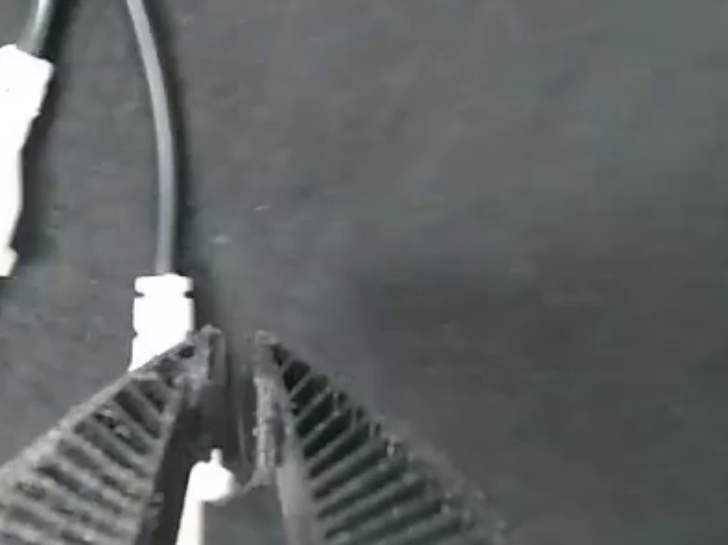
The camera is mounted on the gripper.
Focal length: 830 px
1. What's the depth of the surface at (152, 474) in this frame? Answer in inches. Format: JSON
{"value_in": 3.8}
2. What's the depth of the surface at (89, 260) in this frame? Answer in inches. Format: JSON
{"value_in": 5.8}
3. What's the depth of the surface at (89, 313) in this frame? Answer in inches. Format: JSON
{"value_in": 5.9}
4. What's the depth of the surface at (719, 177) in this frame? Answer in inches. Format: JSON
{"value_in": 5.5}
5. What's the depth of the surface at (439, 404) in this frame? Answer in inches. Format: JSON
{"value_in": 5.9}
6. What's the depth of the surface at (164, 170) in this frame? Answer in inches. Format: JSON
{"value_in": 5.6}
